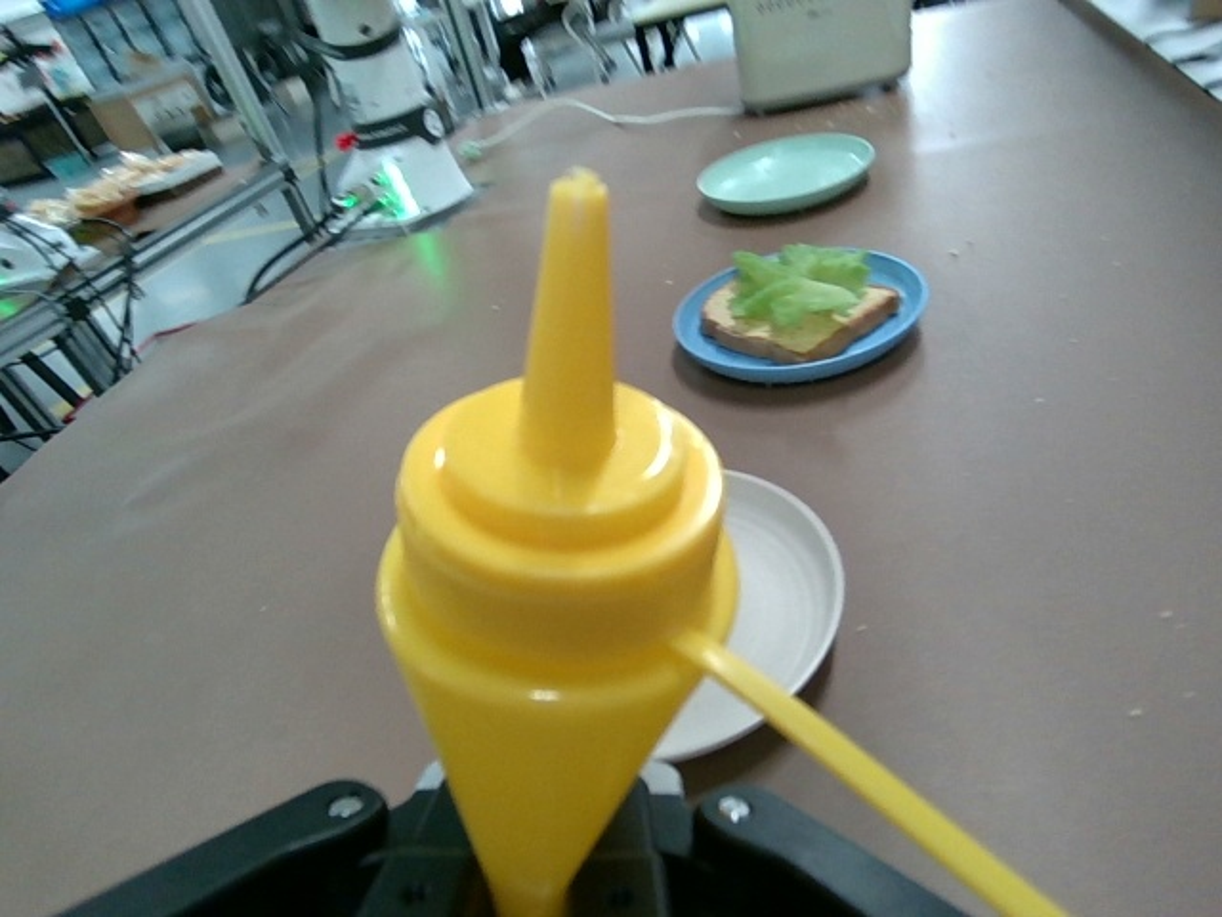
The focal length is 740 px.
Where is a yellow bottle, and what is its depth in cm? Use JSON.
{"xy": [558, 549], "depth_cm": 8.1}
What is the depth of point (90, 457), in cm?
74.2
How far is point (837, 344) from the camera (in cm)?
55.2
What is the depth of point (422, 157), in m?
1.110
